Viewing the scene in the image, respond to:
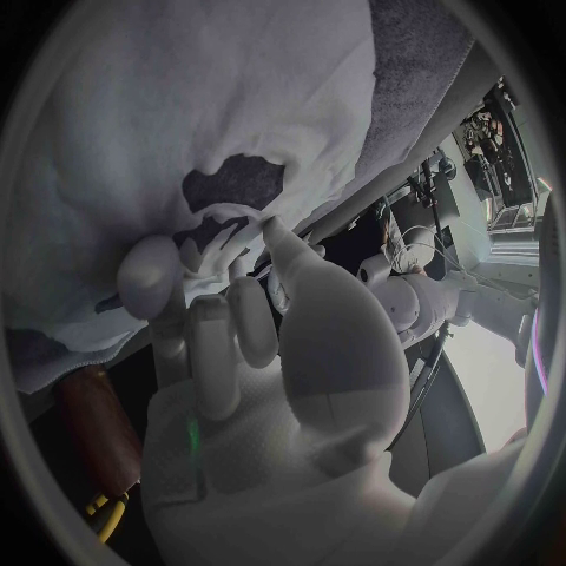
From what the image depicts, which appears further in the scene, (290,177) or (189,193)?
(290,177)

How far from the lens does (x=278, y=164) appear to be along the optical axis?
0.215 ft

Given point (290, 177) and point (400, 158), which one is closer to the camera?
point (290, 177)

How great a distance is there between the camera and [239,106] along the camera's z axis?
3.1 cm

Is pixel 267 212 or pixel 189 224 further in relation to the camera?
pixel 267 212

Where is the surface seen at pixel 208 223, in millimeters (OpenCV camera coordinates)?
(-35, -23, 72)

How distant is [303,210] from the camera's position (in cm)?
14.0

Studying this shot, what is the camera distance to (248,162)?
53 millimetres

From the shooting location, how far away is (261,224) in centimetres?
11.6

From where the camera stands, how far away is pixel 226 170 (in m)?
0.051

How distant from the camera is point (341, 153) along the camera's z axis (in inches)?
3.26

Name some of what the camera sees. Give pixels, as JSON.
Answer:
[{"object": "mask", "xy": [177, 107]}]

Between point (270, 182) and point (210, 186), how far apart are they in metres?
0.033

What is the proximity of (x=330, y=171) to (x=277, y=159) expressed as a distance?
0.059m

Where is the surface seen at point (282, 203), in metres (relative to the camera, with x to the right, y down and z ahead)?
(0.003, -0.043, 0.104)

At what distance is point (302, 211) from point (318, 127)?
0.286ft

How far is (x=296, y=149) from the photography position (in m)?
0.060

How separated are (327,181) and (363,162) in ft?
0.147
